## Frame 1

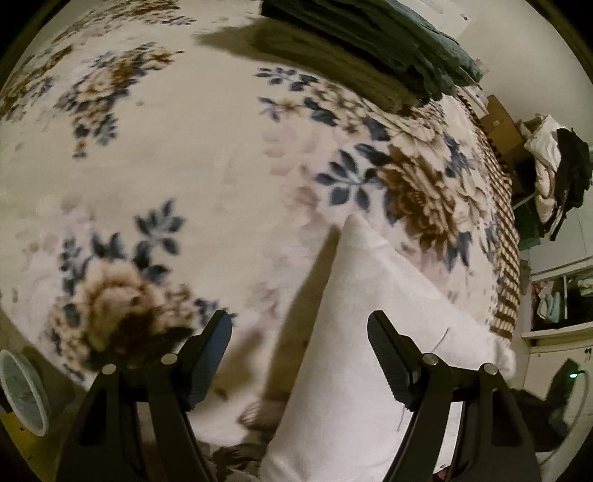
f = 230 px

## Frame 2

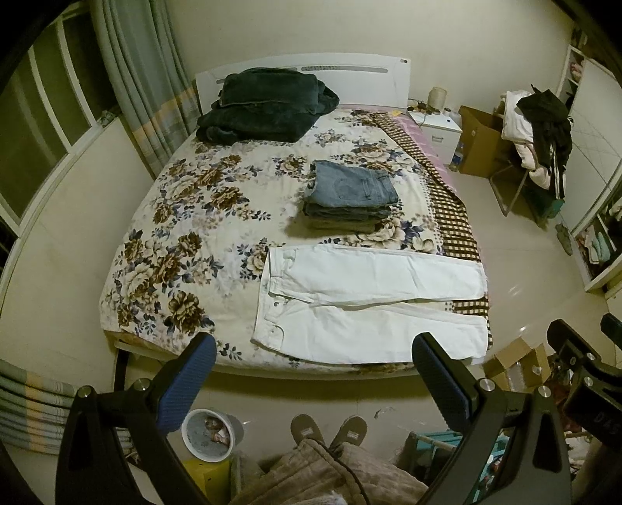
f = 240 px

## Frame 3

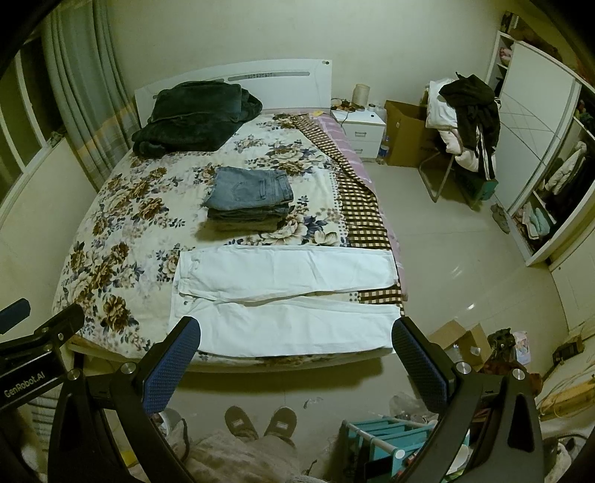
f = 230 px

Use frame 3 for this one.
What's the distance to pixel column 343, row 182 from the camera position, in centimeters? 105.6 cm
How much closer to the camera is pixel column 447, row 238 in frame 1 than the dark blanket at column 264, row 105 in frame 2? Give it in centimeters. 99.2 cm
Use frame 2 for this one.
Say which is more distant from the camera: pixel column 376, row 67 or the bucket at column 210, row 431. pixel column 376, row 67
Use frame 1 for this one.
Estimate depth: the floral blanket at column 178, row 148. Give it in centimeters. 18.3 cm
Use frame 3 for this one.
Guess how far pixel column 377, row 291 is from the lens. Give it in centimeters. 76.2 cm
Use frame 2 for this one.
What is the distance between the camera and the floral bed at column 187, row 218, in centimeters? 98.5 cm
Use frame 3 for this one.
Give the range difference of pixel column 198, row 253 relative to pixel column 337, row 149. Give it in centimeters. -43.7 cm
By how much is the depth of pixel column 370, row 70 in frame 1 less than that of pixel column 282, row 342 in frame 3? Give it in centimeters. 44.7 cm
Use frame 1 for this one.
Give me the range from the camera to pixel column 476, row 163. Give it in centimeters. 36.5 cm
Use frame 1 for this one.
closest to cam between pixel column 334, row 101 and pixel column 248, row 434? pixel column 248, row 434
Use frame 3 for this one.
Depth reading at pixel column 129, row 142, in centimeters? 148.7 cm
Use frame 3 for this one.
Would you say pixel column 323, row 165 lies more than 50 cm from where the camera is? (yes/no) yes
